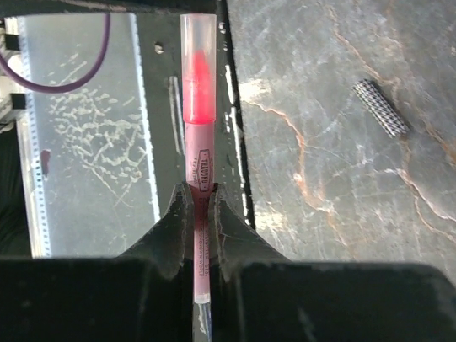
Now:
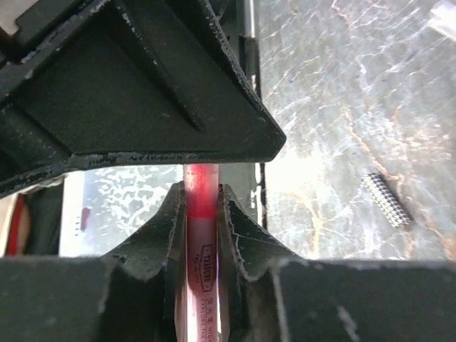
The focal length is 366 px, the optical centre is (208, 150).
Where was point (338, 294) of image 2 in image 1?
on the gripper
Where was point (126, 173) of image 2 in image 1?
[82, 108]
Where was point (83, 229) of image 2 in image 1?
[45, 173]
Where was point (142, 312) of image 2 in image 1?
on the gripper
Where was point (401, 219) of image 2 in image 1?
[398, 127]
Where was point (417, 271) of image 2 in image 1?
on the gripper
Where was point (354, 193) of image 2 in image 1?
[343, 104]
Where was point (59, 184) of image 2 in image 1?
[11, 129]
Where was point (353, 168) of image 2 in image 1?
[341, 76]
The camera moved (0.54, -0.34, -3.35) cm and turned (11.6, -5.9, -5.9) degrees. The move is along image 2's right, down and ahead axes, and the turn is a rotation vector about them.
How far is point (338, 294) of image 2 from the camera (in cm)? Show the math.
Match in image 1: it moves with the camera, so can't triangulate
Estimated depth ≈ 3.2 cm
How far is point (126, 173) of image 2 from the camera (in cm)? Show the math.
Match in image 1: (82, 108)
Lens distortion: small
Without the rotation = (82, 108) rotated by (-11.6, 5.9, 5.9) degrees = (125, 172)
Disparity in x = 125 - 126 = -1 px, too small to triangulate
Estimated depth ≈ 52.4 cm
